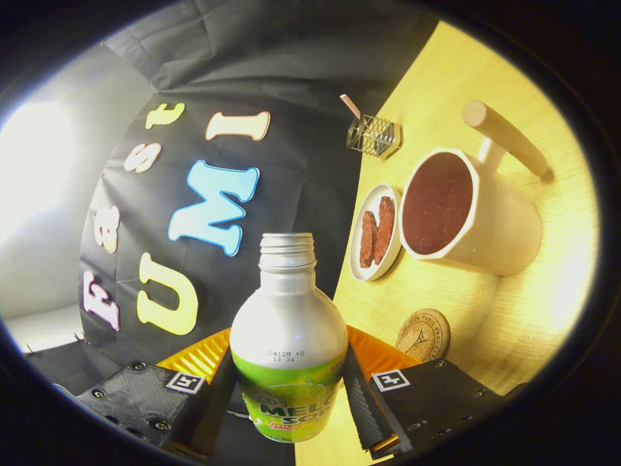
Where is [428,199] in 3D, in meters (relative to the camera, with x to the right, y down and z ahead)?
(0.092, -0.031, 0.145)

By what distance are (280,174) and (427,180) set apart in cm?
59.3

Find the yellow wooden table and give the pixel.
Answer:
(491, 336)

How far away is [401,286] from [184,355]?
0.270 m

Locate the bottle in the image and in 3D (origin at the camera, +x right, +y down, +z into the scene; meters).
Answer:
[289,343], at (-0.008, 0.055, 0.080)

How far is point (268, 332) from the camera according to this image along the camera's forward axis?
0.271 feet

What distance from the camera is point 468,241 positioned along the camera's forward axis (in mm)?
84

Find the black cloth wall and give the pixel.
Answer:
[257,78]

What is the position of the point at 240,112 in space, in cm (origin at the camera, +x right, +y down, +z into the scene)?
(-27.9, -59.0, 72.3)

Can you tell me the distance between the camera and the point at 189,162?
676 mm

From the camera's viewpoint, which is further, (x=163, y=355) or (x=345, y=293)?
(x=163, y=355)

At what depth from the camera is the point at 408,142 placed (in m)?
0.373

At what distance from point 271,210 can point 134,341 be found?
869mm

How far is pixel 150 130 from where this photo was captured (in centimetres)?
70.7

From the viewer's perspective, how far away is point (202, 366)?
73mm

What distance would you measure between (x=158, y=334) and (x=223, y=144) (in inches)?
34.68

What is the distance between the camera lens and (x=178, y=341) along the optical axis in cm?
56.0

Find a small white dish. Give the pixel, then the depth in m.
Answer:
(359, 261), 0.392 m

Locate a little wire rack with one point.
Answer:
(374, 136)

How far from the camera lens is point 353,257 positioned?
411mm

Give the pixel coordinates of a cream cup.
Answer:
[469, 210]

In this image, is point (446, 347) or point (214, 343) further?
point (446, 347)

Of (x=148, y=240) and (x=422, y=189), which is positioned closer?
(x=422, y=189)
